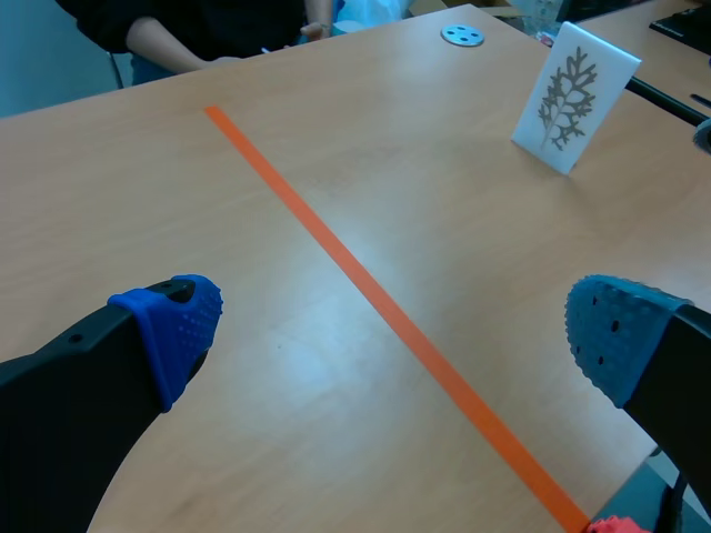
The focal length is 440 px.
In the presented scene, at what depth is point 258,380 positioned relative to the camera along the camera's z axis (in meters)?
0.35

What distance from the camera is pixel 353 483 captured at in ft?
1.02

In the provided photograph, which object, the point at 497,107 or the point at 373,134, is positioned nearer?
the point at 373,134

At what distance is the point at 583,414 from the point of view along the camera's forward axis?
0.36m

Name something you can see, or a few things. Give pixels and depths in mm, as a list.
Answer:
- branching-leaf card [572, 99]: 496 mm

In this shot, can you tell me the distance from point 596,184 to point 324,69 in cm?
41.9

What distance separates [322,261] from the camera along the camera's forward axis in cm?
43.2

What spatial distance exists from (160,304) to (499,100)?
669 mm

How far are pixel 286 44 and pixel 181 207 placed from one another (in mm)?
649

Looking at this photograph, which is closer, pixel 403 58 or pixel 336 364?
pixel 336 364

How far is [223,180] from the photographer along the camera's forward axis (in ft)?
1.61

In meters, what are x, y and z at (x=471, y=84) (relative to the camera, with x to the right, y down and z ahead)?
(0.173, -0.294, 0.670)

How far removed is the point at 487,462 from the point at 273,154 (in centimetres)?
40.2

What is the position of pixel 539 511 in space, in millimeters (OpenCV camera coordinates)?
(129, 170, 310)

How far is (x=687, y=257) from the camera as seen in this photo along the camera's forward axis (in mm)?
480

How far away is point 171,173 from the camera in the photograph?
0.49m

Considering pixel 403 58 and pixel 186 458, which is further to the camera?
pixel 403 58

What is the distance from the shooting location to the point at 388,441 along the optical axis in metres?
0.33
